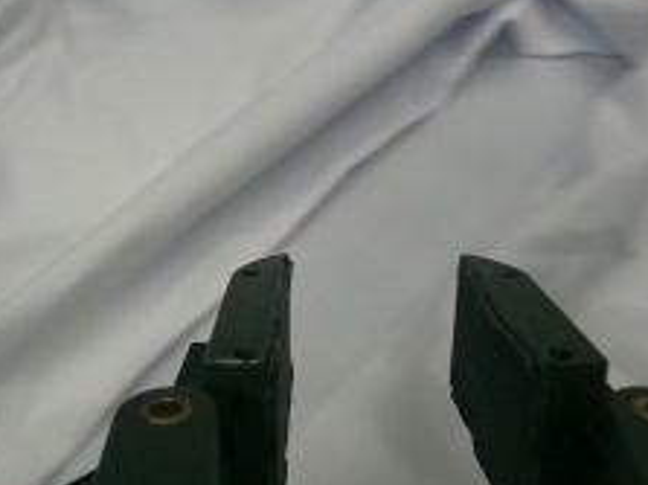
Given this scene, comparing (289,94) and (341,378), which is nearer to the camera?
(341,378)

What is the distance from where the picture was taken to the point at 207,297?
6.43 inches

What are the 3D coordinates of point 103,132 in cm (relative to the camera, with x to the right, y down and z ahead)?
(-6.9, -3.4, 19.8)

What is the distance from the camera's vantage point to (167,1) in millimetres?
232

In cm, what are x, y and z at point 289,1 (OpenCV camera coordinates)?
(-1.2, -8.6, 22.7)

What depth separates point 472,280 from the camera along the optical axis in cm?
9.1

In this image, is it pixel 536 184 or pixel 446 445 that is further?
pixel 536 184

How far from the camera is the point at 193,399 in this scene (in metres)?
0.070

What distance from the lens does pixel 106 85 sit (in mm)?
209

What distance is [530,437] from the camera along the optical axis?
72mm

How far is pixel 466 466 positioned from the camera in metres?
0.137

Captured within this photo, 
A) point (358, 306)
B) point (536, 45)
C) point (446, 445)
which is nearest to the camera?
point (446, 445)

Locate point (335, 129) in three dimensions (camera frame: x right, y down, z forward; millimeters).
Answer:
(4, -34, 193)

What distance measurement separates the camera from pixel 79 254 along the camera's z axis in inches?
6.81

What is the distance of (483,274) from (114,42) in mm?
177

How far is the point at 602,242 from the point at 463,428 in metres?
0.064

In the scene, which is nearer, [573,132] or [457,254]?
[457,254]

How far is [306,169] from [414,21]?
0.238 feet

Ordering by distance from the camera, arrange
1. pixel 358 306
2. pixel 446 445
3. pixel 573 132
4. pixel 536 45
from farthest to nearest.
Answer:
1. pixel 536 45
2. pixel 573 132
3. pixel 358 306
4. pixel 446 445

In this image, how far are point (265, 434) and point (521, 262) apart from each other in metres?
0.110

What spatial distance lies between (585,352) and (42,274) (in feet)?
0.474

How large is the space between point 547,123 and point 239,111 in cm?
9.4

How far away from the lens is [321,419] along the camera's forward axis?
144mm
